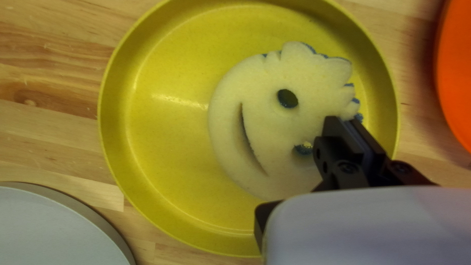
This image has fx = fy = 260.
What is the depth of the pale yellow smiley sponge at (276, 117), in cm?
17.1
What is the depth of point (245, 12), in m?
0.20
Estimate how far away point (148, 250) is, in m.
0.31
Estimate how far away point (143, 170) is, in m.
0.26
